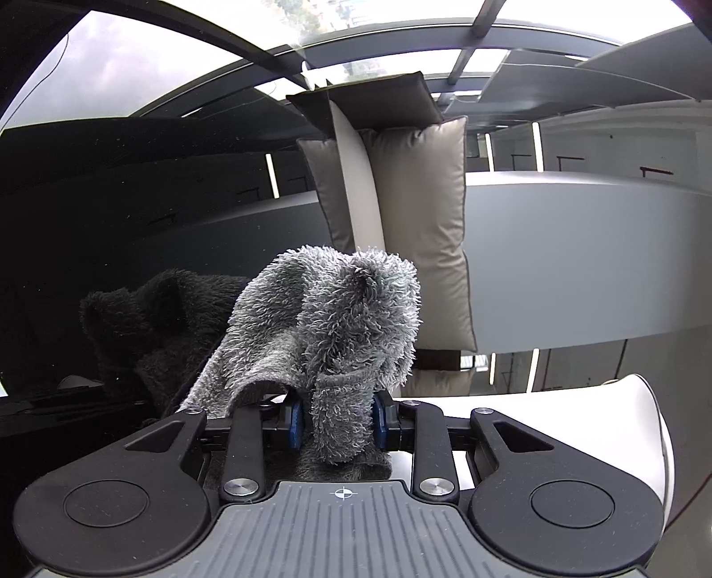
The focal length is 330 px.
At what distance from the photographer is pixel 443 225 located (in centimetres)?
122.9

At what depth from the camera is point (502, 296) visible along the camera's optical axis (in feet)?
5.402

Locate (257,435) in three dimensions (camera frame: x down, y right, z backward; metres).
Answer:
(0.034, -0.023, -0.086)

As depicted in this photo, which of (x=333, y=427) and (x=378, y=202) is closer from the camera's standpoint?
(x=333, y=427)

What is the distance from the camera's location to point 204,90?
1730 mm

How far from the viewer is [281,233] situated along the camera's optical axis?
1771 millimetres

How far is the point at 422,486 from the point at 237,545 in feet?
0.134

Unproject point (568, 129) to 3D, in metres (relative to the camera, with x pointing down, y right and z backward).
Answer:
(-3.267, 4.036, -4.262)

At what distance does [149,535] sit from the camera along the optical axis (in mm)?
45

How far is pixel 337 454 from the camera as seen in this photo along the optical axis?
106 mm

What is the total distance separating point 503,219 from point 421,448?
167.8 cm

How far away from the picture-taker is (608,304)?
156.3 cm

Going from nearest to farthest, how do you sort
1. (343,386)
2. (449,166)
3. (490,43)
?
(343,386), (449,166), (490,43)

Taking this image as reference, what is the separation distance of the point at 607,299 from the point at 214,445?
220.9 centimetres

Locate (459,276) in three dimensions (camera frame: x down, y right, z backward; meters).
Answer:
(-0.153, 0.497, -1.348)

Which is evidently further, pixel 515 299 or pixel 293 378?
pixel 515 299

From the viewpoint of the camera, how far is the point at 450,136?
1.099 metres

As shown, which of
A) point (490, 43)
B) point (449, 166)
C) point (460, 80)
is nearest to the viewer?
point (449, 166)

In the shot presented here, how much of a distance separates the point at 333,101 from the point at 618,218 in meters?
1.734

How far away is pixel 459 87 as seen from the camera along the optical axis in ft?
9.356

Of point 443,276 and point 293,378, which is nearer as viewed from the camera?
point 293,378

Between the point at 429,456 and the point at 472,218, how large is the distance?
5.338 ft

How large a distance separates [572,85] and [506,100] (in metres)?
1.319
